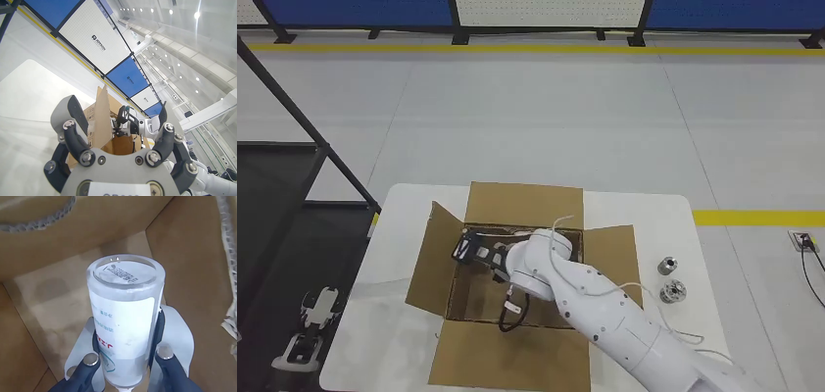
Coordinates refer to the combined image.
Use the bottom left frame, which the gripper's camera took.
### How much more depth does pixel [18, 301] have than pixel [112, 356]? Report lengths in centimeters. Just the number.
14.5

### camera to pixel [171, 238] distance pls
Report lengths in centimeters. Just the number.
18.2

### Would pixel [23, 355] be more than 30 cm from the camera in this shot?
no

### I'm wondering how far pixel [18, 301] is from pixel [5, 328]. Report lengths in centimeters. Just the number.
5.3

### Range to pixel [16, 250]? Report lengths in centimeters. Just the number.
14.1

### Compared with pixel [5, 328], is pixel [189, 206] closer to the camera?
yes

